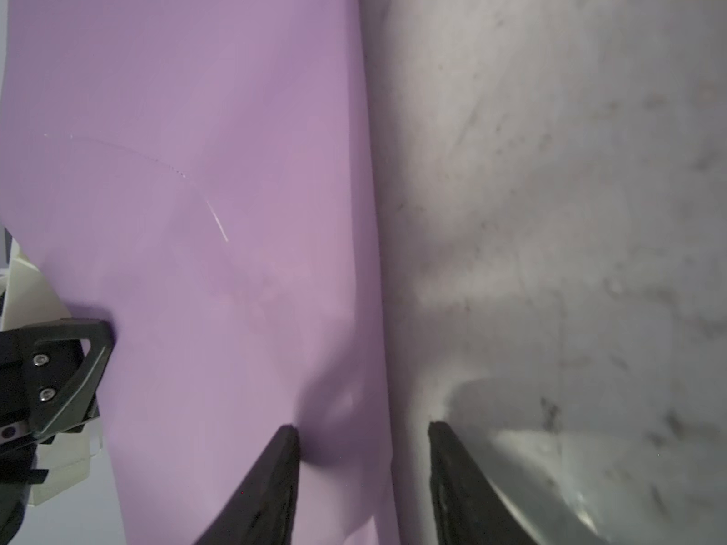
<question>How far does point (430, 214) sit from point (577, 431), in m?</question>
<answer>Roughly 0.061 m</answer>
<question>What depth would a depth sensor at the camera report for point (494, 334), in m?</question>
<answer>Roughly 0.084 m</answer>
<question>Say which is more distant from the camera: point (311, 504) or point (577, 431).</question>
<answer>Point (311, 504)</answer>
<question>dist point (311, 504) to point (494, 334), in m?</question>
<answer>Roughly 0.087 m</answer>
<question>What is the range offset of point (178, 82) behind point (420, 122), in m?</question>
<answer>Roughly 0.022 m</answer>
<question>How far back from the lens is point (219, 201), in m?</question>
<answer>Roughly 0.110 m</answer>
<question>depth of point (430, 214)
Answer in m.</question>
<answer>Roughly 0.091 m</answer>
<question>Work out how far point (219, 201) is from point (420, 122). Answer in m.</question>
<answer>Roughly 0.074 m</answer>
